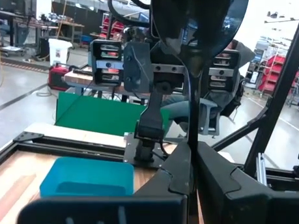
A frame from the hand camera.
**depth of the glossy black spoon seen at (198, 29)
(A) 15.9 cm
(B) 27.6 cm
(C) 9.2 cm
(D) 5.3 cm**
C

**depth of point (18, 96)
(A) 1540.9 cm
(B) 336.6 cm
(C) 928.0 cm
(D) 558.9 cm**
B

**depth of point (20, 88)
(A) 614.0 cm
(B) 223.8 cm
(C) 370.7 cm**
C

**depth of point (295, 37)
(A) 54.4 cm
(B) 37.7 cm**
A

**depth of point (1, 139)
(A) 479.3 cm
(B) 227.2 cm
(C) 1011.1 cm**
B

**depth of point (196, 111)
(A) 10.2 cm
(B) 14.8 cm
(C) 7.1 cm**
A

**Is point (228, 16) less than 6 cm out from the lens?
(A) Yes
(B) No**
B

